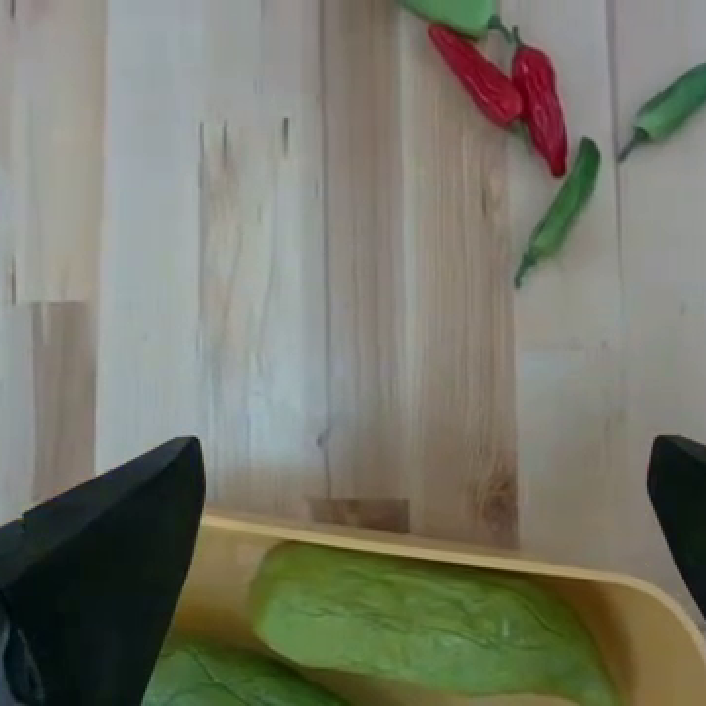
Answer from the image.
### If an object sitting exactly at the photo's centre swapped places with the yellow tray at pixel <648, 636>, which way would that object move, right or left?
Right.

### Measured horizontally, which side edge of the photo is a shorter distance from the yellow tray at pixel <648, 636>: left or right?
Right.

